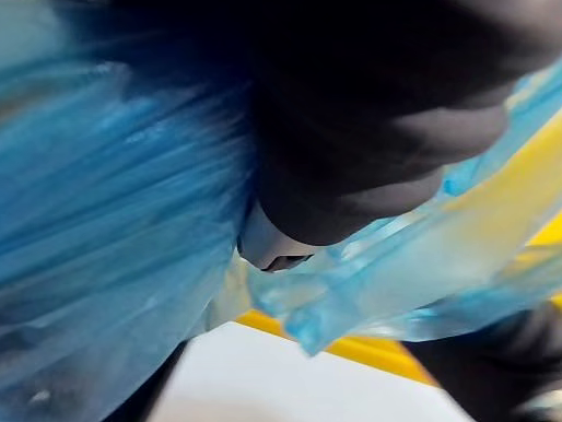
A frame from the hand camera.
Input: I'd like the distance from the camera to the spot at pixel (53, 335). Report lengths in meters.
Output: 0.105 m.
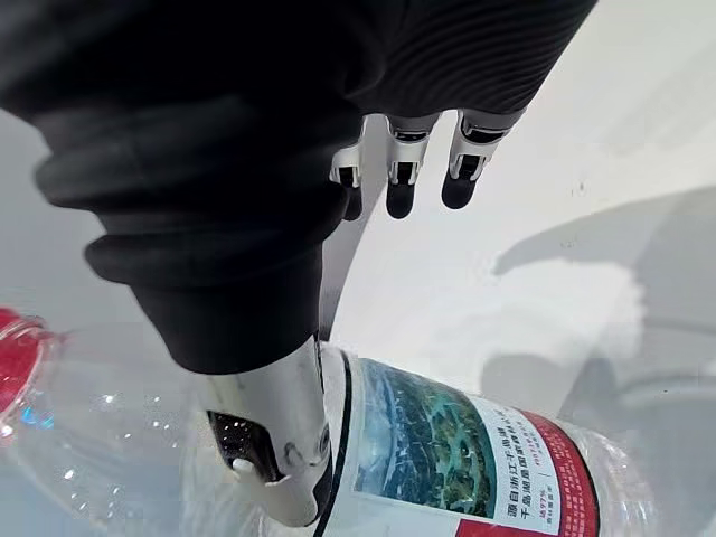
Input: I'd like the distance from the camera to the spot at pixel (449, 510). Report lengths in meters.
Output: 0.095 m.
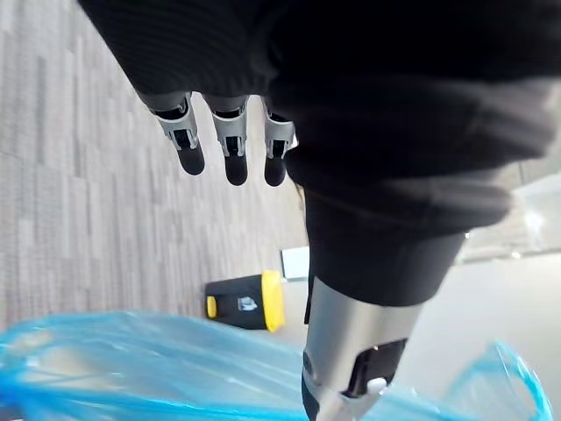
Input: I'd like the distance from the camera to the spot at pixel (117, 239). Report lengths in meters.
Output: 0.985 m.
